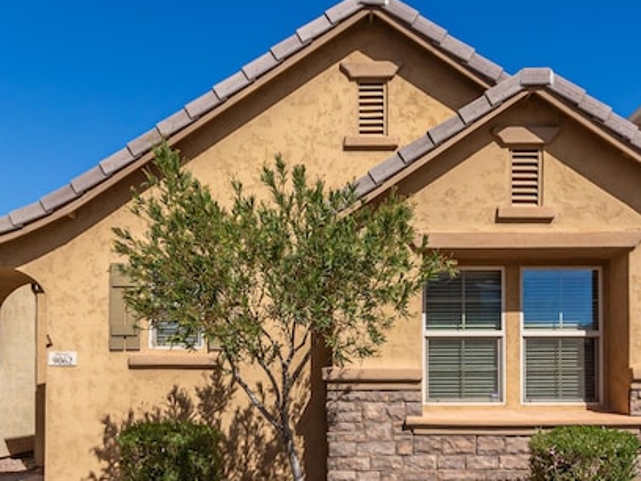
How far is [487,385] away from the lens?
309 inches

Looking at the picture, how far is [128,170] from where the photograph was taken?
8051 mm

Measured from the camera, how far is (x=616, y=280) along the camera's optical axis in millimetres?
7581

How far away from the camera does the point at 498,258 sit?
780 centimetres

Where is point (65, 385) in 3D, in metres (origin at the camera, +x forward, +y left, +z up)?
(8.01, 3.46, -1.97)

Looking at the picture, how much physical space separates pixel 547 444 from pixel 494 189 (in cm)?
308

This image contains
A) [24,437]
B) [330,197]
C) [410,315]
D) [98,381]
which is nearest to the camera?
[330,197]

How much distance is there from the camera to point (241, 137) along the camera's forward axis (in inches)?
339

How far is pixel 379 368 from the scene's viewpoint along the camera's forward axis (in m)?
7.12

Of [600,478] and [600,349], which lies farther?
[600,349]

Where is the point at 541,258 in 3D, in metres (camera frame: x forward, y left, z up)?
(7.84, -2.92, -0.24)

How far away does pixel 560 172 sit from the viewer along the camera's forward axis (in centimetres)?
748

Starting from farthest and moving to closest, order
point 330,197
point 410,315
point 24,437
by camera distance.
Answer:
point 24,437
point 410,315
point 330,197

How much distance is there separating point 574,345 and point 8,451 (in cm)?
1098

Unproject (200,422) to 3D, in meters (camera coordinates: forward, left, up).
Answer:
(7.86, 1.61, -2.43)

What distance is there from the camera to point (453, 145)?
24.4ft

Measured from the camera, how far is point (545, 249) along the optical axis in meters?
7.40

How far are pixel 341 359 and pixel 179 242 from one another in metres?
2.15

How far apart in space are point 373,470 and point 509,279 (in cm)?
307

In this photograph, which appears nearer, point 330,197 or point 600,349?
point 330,197

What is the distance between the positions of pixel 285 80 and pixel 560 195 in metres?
4.15

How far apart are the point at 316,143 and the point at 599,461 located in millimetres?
5454

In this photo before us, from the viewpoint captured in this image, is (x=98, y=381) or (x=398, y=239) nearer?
(x=398, y=239)
